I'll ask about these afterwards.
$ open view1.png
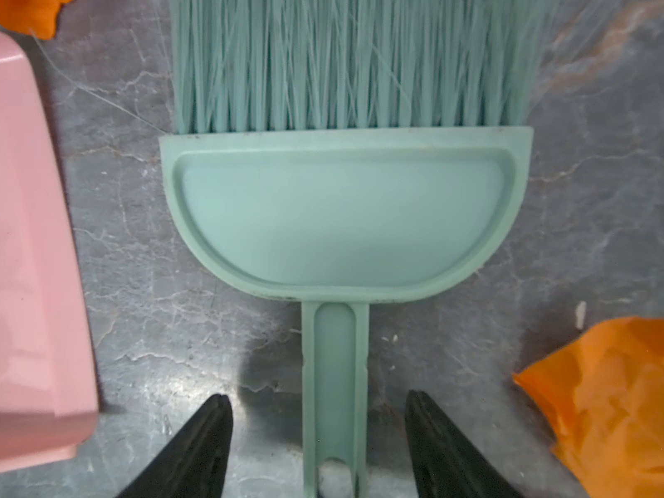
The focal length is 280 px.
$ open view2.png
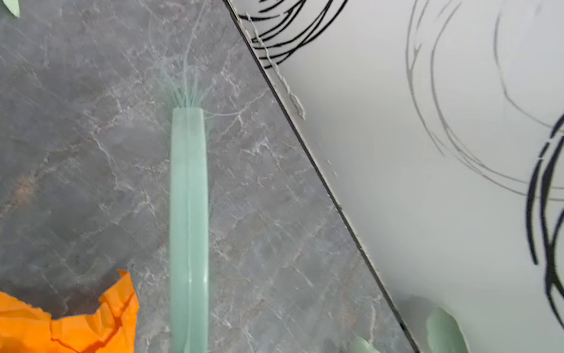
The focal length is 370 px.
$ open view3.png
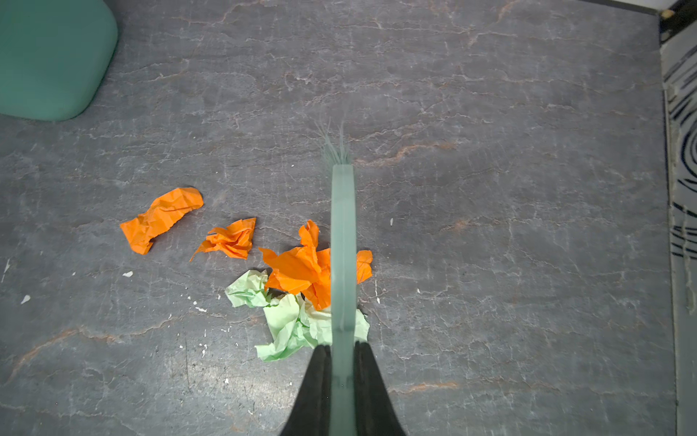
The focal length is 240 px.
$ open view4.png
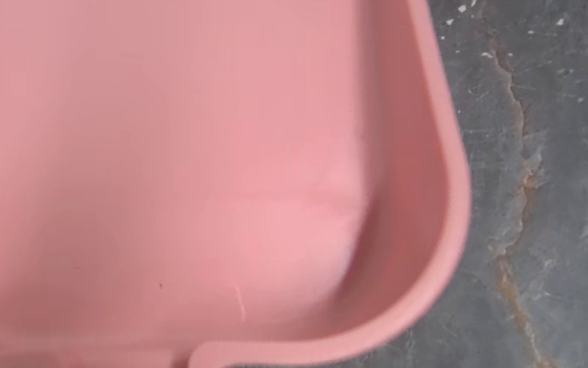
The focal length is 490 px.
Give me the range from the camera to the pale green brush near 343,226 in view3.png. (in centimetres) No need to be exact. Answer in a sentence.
The camera is separated from the pale green brush near 343,226 in view3.png by 9 cm.
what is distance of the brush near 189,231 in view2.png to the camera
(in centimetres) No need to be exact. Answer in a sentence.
From where the picture was taken, the brush near 189,231 in view2.png is about 9 cm away.
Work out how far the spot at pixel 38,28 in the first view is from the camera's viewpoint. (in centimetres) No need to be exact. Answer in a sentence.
The z-distance from the camera to the spot at pixel 38,28 in the first view is 10 cm.
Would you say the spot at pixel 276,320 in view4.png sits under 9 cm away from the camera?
No
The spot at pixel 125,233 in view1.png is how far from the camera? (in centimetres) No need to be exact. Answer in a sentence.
Seen from the camera, the spot at pixel 125,233 in view1.png lies at a depth of 10 cm.
